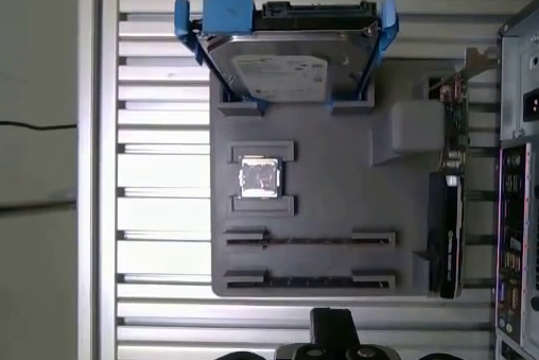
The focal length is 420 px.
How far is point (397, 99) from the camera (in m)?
0.367
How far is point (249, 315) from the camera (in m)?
0.379
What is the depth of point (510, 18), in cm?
37.0
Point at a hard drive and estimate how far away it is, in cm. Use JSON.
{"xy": [281, 52], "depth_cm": 24.3}
